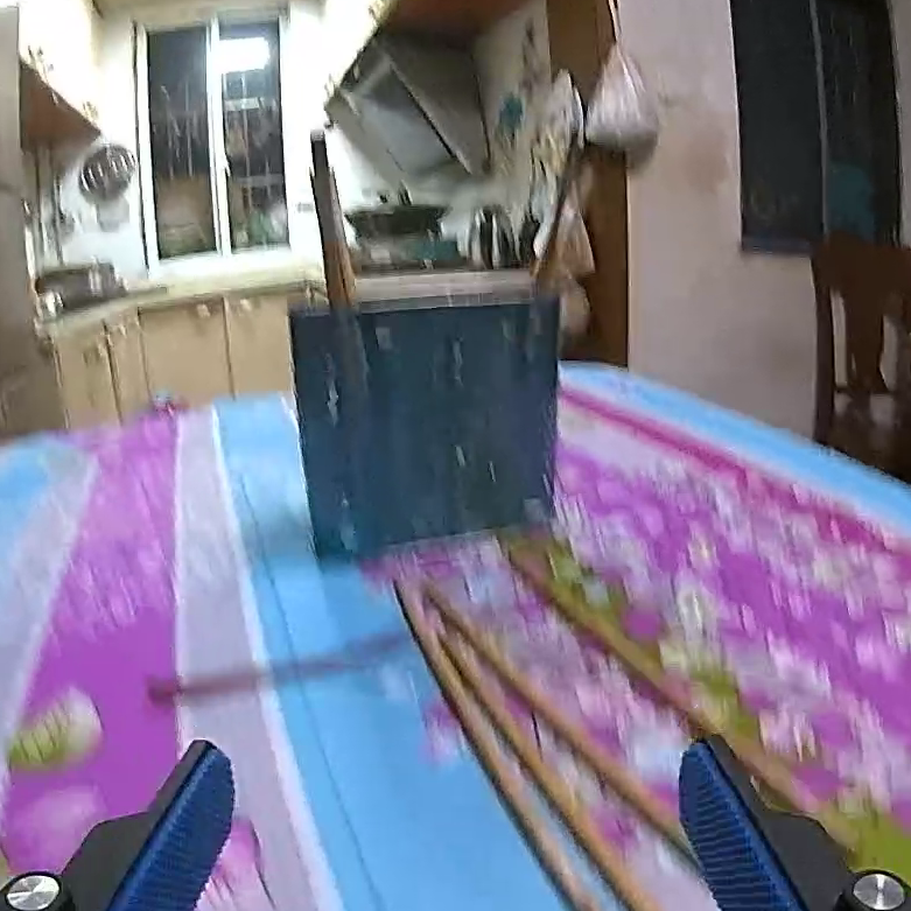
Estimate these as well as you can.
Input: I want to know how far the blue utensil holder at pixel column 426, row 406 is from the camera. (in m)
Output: Depth: 0.361 m.
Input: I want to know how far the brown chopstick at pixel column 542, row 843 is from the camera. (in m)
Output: Depth: 0.204 m.
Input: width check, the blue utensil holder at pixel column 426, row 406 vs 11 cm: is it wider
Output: Yes.
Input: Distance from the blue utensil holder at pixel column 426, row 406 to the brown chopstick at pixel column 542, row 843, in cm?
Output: ~22.9 cm
